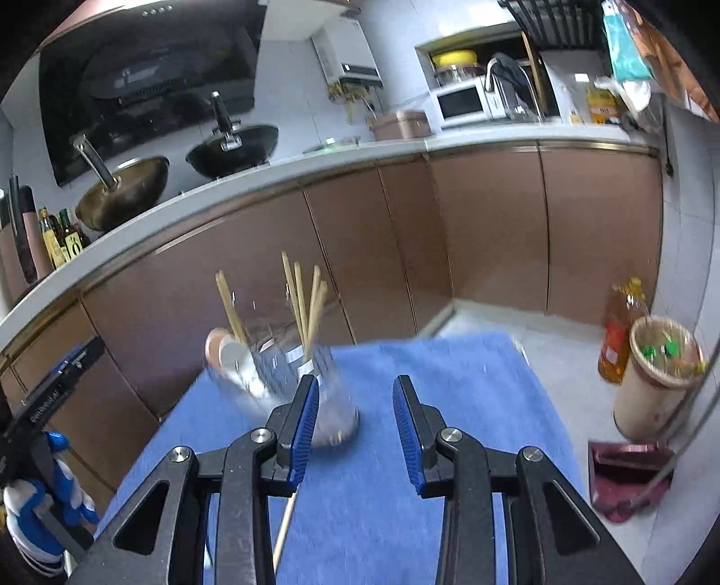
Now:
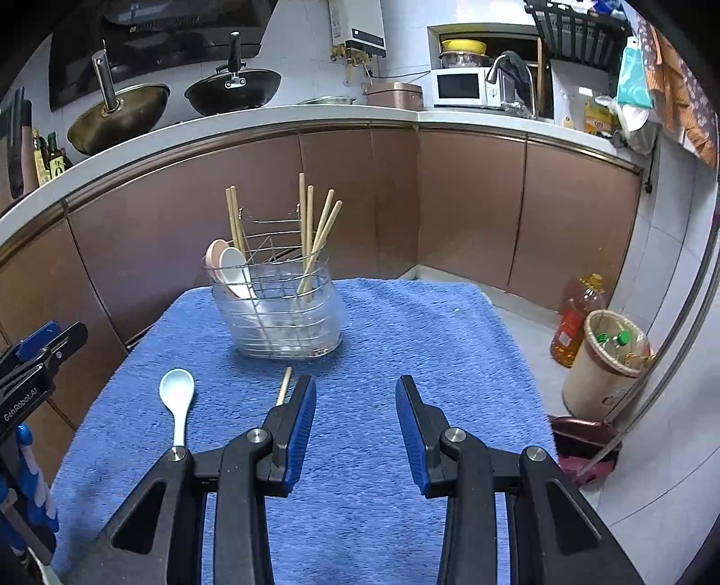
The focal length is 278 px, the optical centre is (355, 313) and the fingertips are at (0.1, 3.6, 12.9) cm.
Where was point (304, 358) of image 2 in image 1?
[319, 446]
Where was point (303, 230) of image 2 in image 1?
[297, 313]
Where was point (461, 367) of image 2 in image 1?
[488, 428]
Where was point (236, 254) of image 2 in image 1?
[237, 346]
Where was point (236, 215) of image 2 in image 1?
[229, 303]
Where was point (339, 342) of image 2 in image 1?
[354, 427]
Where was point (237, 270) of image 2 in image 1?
[237, 365]
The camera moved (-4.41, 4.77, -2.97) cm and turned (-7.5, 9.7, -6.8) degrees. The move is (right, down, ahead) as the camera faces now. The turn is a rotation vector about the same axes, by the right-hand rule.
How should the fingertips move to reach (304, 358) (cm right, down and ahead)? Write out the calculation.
Same point in image 1: (319, 446)
Lens distortion: too large to triangulate
Depth ~ 32.2 cm
Right of the camera = (x - centre x) * depth / focal length = (304 - 355) * 32.2 / 278 = -5.9 cm
Down from the camera = (y - centre y) * depth / focal length = (358 - 313) * 32.2 / 278 = 5.2 cm
Offset = (right, down, depth) - fingertips = (-5.9, 5.2, 32.2) - (0.1, 3.6, 12.9) = (-6.0, 1.6, 19.3) cm
Between the fingers? no
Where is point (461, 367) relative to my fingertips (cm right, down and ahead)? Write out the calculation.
Same point in image 1: (488, 428)
Lens distortion: too large to triangulate
Depth ~ 30.0 cm
Right of the camera ~ 12.2 cm
Down from the camera ~ 6.2 cm
Offset = (right, down, depth) - fingertips = (12.2, 6.2, 30.0) - (0.1, 3.6, 12.9) = (12.1, 2.6, 17.1) cm
Between the fingers? no
